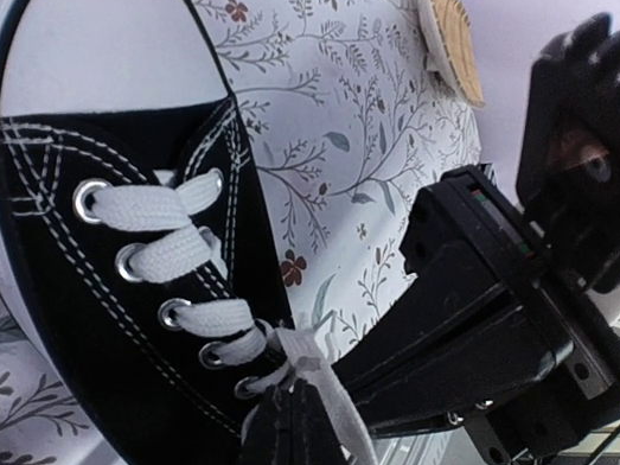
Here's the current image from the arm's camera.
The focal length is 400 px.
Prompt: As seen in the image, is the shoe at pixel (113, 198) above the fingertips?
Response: Yes.

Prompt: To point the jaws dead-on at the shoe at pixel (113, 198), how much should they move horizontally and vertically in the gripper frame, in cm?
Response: 3.7cm left, 5.3cm up.

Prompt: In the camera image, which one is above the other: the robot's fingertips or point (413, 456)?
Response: The robot's fingertips.

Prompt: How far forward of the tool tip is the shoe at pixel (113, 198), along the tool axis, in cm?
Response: 0.7cm.

